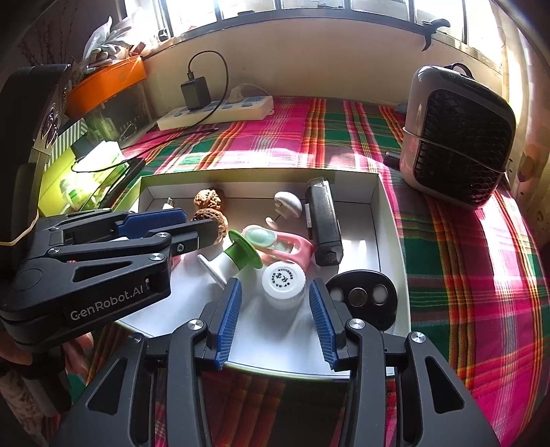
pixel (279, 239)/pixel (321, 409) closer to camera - pixel (321, 409)
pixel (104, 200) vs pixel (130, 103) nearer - pixel (104, 200)
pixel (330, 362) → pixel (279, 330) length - 5.8 centimeters
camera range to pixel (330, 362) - 7.0 centimeters
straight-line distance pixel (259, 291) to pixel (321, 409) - 9.0 centimeters
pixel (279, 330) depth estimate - 12.3 centimeters
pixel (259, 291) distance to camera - 14.1 centimeters
